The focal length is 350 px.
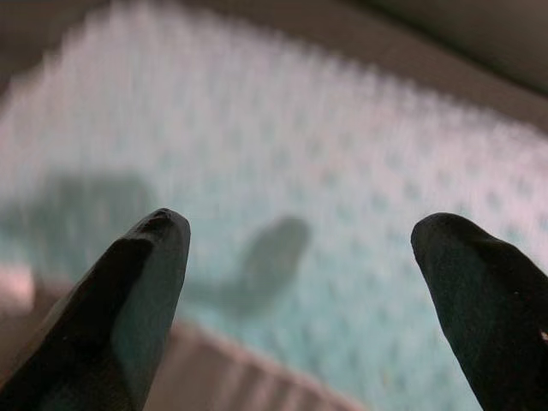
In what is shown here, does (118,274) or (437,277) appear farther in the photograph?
(437,277)

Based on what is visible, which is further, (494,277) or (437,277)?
(437,277)

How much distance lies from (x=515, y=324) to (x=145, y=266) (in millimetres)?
73

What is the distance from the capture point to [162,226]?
87mm

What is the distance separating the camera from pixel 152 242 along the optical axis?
0.077m

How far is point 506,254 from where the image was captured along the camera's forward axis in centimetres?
7.4

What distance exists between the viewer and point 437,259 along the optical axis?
0.093 meters

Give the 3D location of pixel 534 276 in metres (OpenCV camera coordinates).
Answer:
(0.051, 0.015, 0.068)

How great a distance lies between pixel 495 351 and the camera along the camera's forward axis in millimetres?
72

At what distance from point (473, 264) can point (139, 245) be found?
0.242 ft

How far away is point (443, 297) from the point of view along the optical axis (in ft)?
0.298

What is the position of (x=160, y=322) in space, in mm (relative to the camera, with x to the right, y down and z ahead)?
(-27, 29, 82)

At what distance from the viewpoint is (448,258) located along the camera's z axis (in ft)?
0.287

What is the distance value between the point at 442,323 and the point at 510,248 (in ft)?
0.090

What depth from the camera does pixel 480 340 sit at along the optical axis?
0.076m

